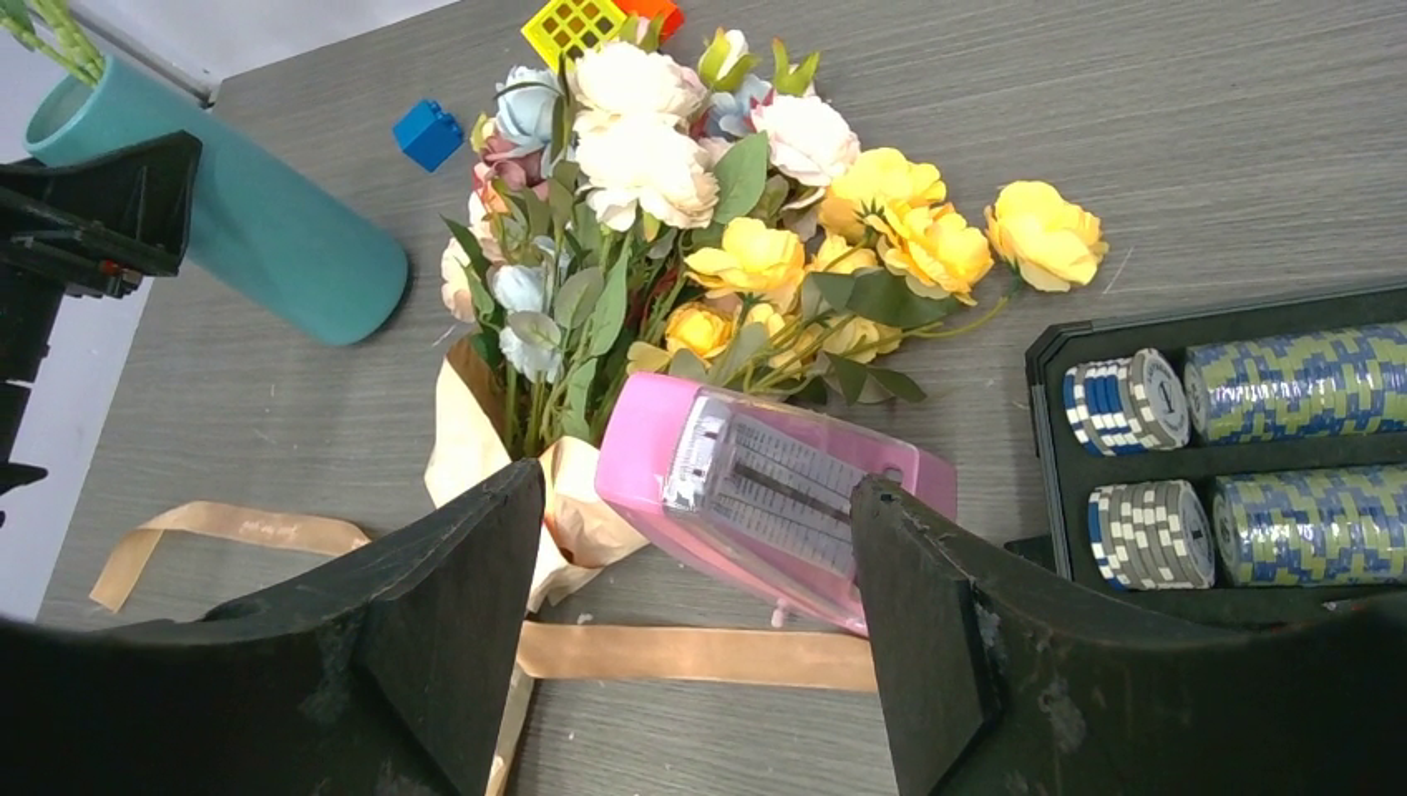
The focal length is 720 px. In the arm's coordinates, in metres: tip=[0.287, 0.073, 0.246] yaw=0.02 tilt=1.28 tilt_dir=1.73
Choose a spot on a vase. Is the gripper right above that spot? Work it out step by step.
Vase: pixel (286, 244)
Spot straight below the gripper: (830, 553)
Offset right in the picture ~ -0.361 m
Offset up in the picture ~ 0.228 m
Picture right, in the arm's axes = (cos(yaw), sin(yaw)) = (cos(0.02), sin(0.02)) = (1.000, 0.020)
Picture up, in the arm's axes = (-sin(yaw), cos(yaw)) = (-0.020, 1.000)
Move = offset right * picture right + offset up * picture up = -0.361 * (1.000, 0.020) + 0.228 * (-0.020, 1.000) = (-0.366, 0.221) m
Target = tip + move = (0.287, 0.073) + (-0.366, 0.221) = (-0.079, 0.294) m
Length of the move = sqrt((-0.366)**2 + 0.221**2) = 0.428 m
Lined up (within 0.02 m)? 0.428 >= 0.02, so no
